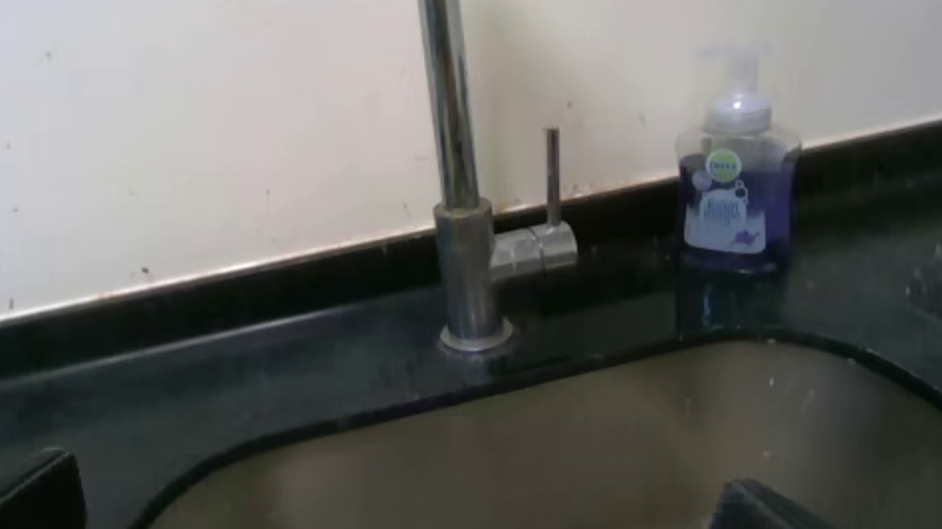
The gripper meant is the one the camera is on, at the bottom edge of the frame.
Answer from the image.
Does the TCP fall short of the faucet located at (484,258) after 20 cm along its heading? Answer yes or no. Yes
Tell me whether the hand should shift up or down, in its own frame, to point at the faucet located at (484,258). down
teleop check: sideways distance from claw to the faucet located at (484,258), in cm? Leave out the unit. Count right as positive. +5.2
